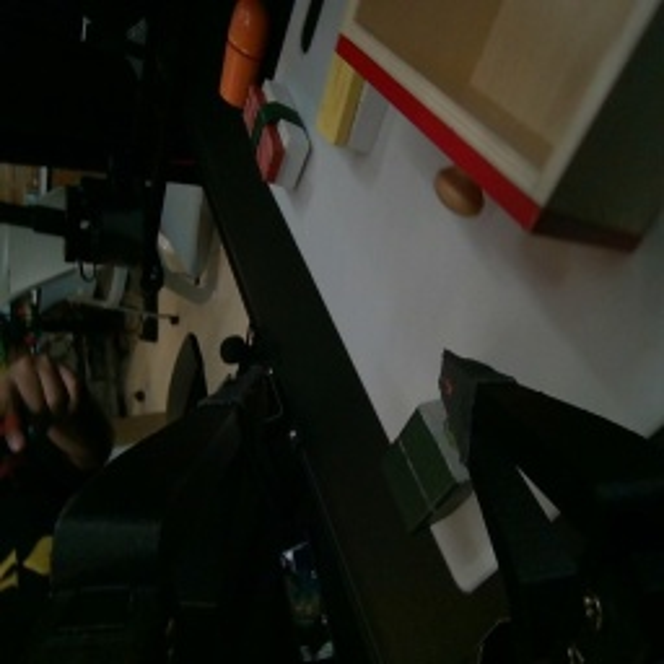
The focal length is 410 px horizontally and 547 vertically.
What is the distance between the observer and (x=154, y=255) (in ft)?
2.498

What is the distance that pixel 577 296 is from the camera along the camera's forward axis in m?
0.178

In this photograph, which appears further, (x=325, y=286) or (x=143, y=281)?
(x=143, y=281)

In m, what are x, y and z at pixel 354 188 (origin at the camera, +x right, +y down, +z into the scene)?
(0.016, -0.080, 0.299)

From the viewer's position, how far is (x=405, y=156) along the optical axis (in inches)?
10.14

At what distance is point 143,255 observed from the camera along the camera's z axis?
0.750 meters

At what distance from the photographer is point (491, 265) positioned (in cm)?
21.0

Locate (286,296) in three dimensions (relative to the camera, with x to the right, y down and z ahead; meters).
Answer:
(-0.042, -0.026, 0.384)

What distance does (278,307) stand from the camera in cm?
39.6

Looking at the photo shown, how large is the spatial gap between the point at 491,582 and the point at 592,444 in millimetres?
164

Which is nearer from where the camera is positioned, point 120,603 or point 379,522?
point 120,603

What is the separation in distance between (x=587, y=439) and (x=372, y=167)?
22.6cm

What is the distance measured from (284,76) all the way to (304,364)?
0.199 meters

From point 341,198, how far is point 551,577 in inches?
9.80

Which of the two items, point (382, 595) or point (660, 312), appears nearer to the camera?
point (660, 312)

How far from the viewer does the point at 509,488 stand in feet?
0.374

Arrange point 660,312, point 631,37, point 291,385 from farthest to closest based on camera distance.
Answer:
point 291,385 > point 660,312 > point 631,37

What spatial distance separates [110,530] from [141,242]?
0.758 metres

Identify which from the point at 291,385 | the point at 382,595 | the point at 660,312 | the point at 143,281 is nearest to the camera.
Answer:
the point at 660,312

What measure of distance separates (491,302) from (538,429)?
0.129 meters

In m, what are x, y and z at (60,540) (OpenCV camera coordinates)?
(-0.047, 0.027, 0.070)

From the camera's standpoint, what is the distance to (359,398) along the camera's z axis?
30.1 cm

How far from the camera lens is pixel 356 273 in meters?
0.299
